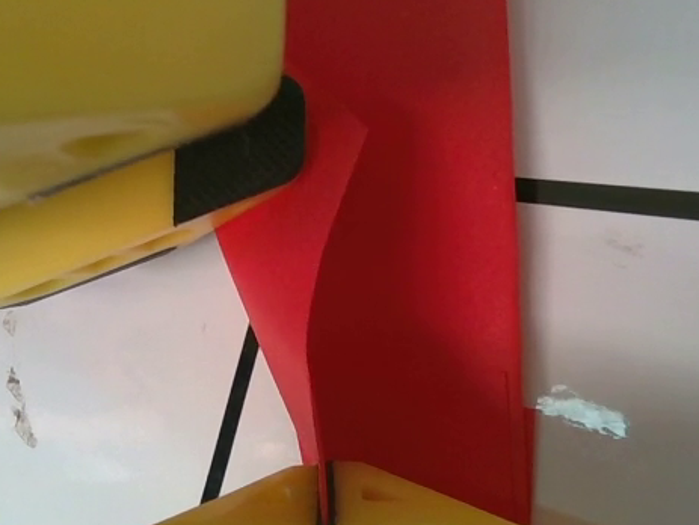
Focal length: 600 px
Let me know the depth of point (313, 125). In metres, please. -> Measured from the camera, point (313, 125) is 0.108 metres away.
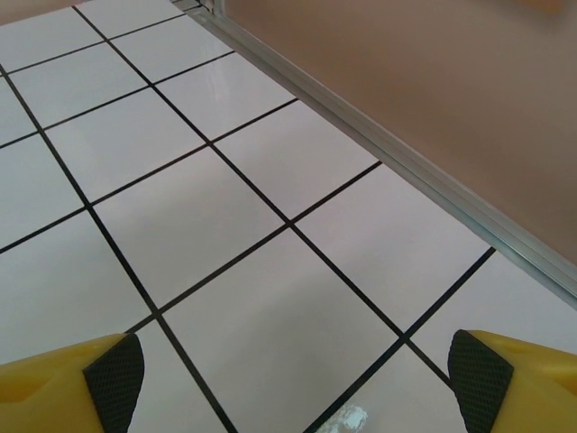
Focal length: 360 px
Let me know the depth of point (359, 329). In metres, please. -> Measured from the camera, point (359, 329) is 0.202 metres away.
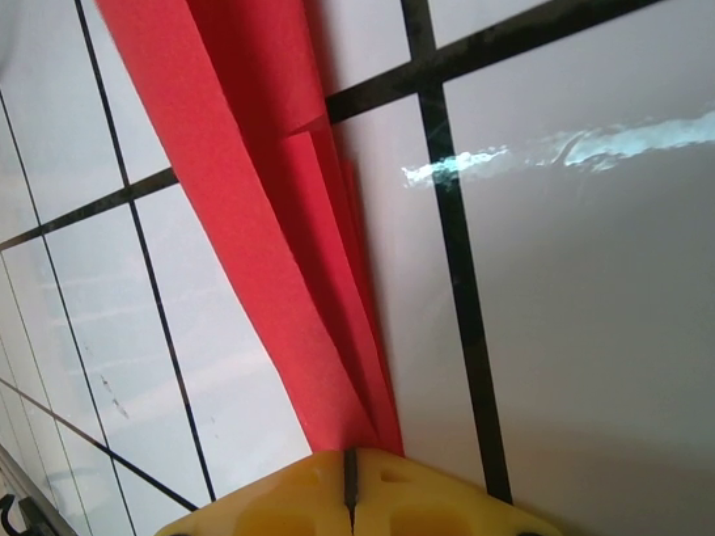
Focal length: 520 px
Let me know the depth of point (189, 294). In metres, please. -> Measured from the camera, point (189, 294) is 0.127 metres away.
